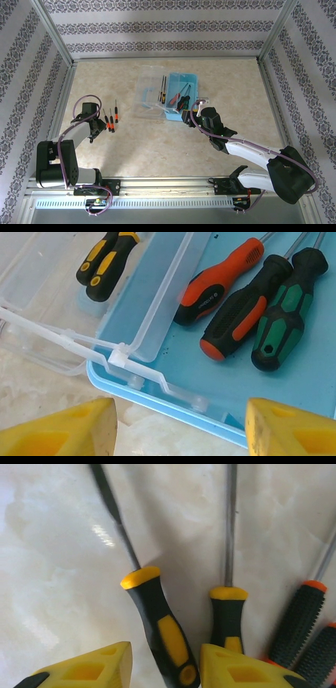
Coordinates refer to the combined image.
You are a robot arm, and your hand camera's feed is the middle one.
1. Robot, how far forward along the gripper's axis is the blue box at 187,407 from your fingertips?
Roughly 4.7 cm
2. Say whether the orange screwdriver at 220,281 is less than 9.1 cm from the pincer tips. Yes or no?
No
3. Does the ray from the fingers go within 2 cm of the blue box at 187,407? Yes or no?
No
